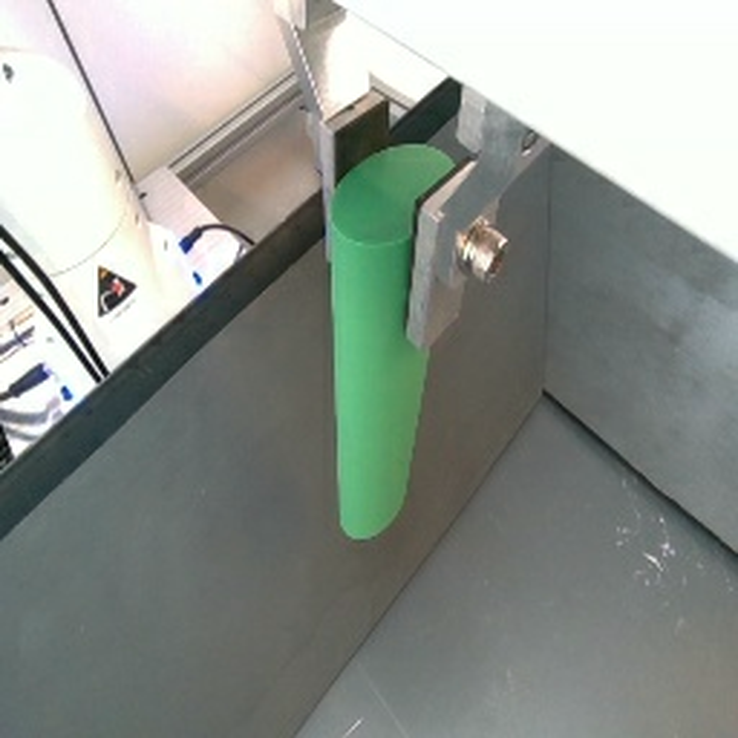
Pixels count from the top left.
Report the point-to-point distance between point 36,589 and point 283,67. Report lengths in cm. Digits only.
78.0
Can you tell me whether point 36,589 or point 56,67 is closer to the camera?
point 36,589
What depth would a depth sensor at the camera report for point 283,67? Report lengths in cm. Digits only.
83.6
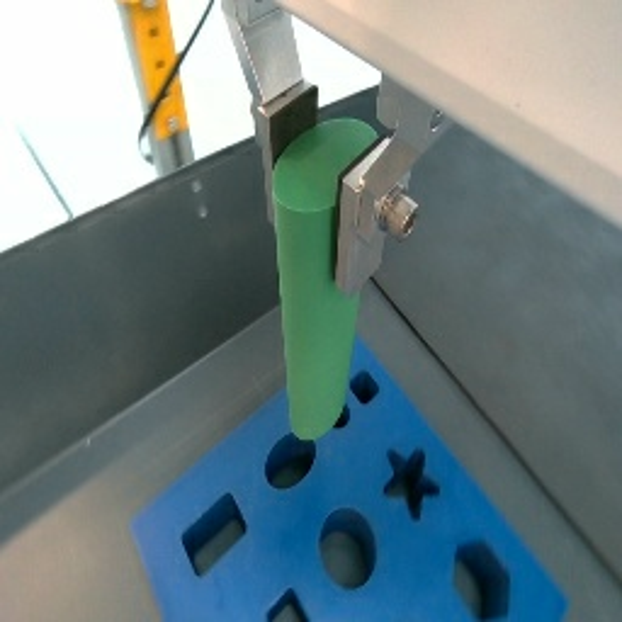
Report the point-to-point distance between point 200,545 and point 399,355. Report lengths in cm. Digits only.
24.8
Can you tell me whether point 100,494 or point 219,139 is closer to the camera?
point 100,494
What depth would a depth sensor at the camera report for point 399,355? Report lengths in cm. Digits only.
42.4
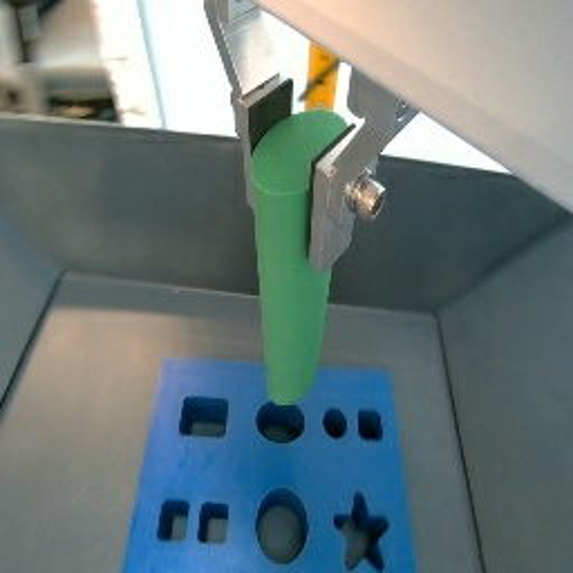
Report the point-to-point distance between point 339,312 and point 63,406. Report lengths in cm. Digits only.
32.5
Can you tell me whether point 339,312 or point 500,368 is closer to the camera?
point 500,368
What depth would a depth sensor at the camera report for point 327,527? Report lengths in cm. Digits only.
28.6
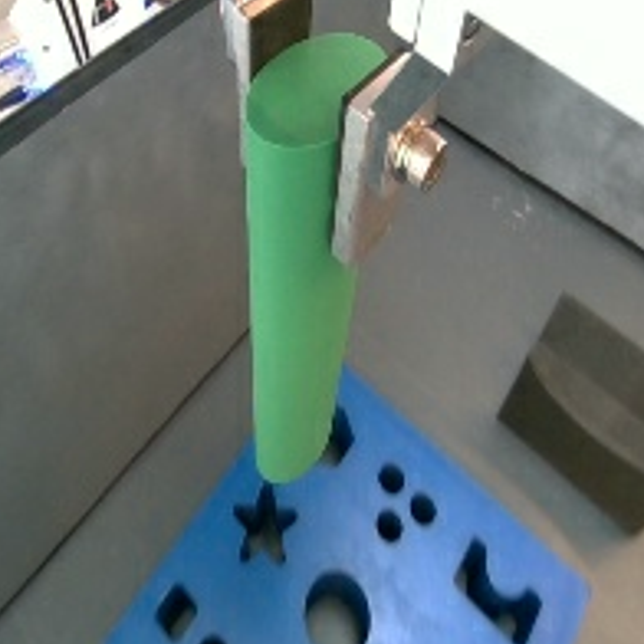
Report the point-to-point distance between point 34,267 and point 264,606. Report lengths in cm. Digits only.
25.1
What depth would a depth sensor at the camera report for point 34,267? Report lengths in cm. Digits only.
37.4
